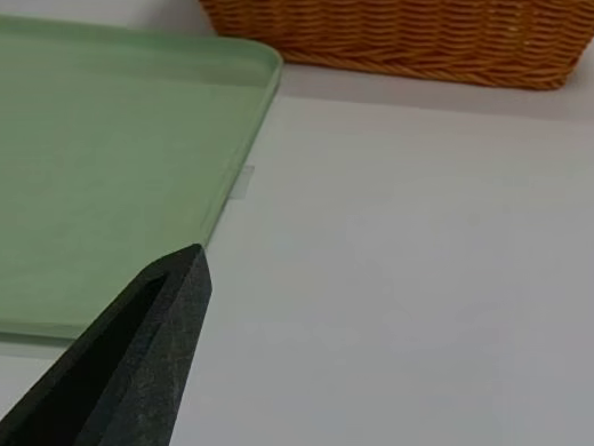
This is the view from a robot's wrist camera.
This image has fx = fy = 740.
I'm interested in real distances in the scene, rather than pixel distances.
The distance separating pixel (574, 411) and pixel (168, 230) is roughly 0.185m.
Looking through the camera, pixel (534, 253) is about 0.319m away.
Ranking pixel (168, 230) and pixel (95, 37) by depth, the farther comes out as pixel (95, 37).
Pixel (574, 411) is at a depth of 0.243m.
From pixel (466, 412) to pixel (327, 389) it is 0.049m.
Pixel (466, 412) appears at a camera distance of 0.245m.
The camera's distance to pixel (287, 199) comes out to 0.355m.
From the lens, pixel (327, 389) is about 0.256m away.
